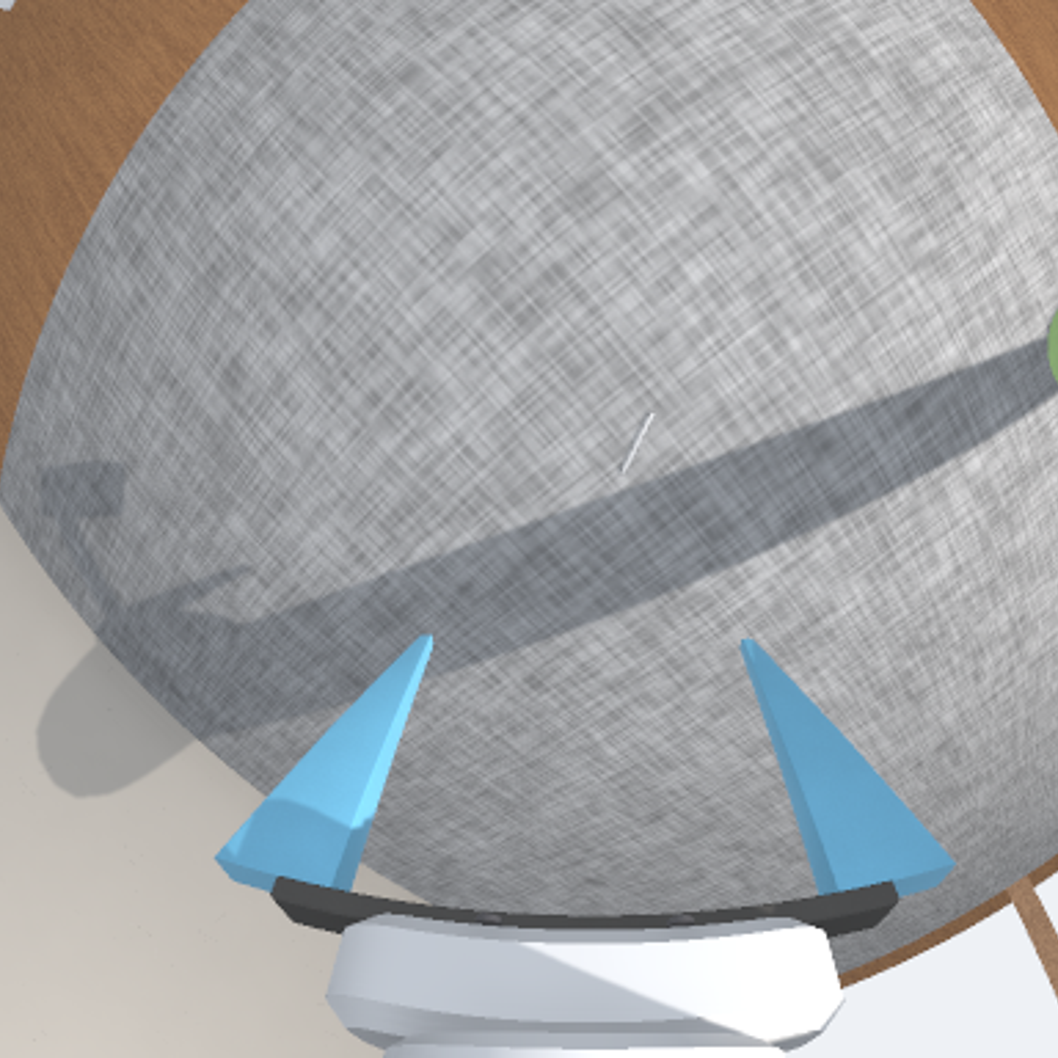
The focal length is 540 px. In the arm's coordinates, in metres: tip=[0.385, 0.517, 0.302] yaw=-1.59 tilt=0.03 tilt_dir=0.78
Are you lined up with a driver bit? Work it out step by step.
Driver bit: pixel (637, 442)
Spot straight below the gripper: (595, 453)
Offset right in the image ≈ 0.030 m
Offset up in the image ≈ 0.012 m
Image right, in the arm's axes = (cos(yaw), sin(yaw)) = (cos(-1.59), sin(-1.59)) = (-0.019, -1.000)
Image up, in the arm's axes = (-sin(yaw), cos(yaw)) = (1.000, -0.019)
Move = offset right · image right + offset up · image up = 0.030 · (-0.019, -1.000) + 0.012 · (1.000, -0.019) = (0.011, -0.030) m
New position = tip + move = (0.385, 0.517) + (0.011, -0.030) = (0.396, 0.487) m
Distance to move = √(0.011² + (-0.030)²) = 0.032 m
Lined up (within 0.02 m)? 0.032 ≥ 0.02, so no
